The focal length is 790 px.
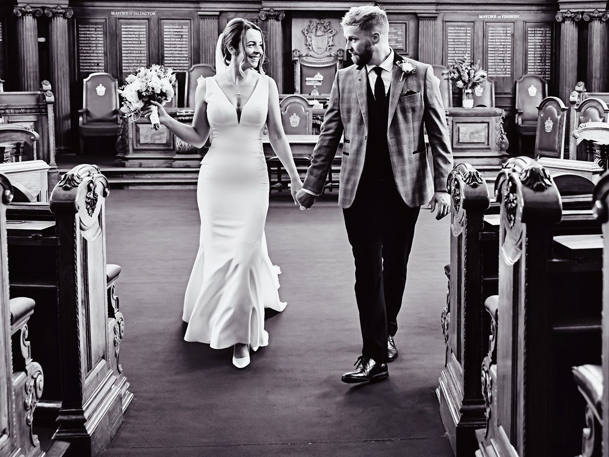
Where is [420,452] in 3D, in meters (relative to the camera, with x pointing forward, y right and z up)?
(3.01, 0.44, -0.83)

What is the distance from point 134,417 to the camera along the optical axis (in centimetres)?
335

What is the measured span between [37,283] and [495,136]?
9054 millimetres

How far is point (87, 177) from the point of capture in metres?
3.07

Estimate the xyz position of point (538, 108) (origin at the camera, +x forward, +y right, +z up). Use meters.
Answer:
(11.28, 3.42, 1.75)

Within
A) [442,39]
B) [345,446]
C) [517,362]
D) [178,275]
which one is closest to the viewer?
[517,362]

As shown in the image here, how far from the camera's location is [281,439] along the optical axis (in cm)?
312

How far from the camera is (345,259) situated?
6.12m

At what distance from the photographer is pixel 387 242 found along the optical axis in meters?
3.60

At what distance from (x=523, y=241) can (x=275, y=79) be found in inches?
443

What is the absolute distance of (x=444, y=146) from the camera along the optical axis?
11.4ft

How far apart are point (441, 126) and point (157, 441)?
176 centimetres

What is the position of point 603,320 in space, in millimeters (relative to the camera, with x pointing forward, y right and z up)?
(1513, 573, -175)

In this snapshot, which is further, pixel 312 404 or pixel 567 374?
pixel 312 404

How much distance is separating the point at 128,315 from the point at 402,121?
2235 mm

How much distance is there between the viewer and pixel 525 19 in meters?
13.2

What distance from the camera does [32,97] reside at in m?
10.2

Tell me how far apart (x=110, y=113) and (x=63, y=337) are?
9994 millimetres

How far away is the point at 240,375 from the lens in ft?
12.3

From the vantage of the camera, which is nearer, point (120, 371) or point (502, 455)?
point (502, 455)

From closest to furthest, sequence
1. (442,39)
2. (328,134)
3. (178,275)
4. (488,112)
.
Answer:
(328,134) < (178,275) < (488,112) < (442,39)

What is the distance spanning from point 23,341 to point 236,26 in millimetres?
1851

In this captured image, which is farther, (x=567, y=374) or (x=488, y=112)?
(x=488, y=112)
